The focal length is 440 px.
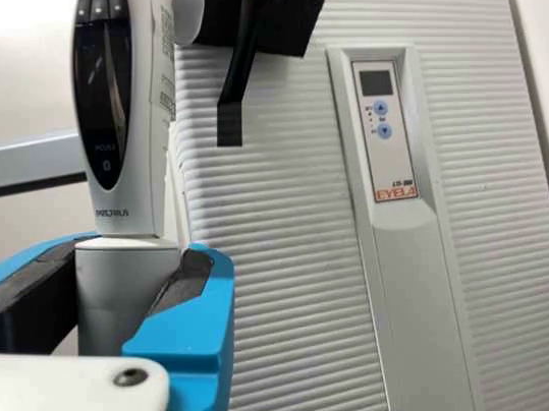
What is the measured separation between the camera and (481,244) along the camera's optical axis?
1.235ft

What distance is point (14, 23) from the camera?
0.95 m

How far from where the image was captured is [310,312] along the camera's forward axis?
0.33 metres

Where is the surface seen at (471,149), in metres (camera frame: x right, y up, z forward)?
(0.170, 0.049, 0.389)

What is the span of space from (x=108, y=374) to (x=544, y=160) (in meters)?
0.46

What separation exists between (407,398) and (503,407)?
9.1 cm

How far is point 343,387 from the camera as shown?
1.067ft

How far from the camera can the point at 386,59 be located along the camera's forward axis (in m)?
0.38

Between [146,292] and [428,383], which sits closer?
[146,292]

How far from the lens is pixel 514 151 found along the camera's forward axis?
0.40 meters

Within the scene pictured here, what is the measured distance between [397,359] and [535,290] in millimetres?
149

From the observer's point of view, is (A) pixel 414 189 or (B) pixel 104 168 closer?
(B) pixel 104 168

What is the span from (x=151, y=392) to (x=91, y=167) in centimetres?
7.2

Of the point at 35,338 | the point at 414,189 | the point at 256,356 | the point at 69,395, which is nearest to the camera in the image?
the point at 69,395

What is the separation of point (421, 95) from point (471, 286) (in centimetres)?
16.4

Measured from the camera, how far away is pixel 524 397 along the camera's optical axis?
1.207ft

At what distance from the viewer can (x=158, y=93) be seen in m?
0.12

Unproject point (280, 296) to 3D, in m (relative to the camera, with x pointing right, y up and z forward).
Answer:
(0.005, -0.067, 0.325)

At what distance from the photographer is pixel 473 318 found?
0.36 m

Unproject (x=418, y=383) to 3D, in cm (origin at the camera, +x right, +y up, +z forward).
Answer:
(10.9, -13.5, 33.7)

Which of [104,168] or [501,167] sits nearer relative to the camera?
[104,168]

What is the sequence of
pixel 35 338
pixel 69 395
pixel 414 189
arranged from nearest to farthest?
1. pixel 69 395
2. pixel 35 338
3. pixel 414 189

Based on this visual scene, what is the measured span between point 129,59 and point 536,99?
1.404 feet
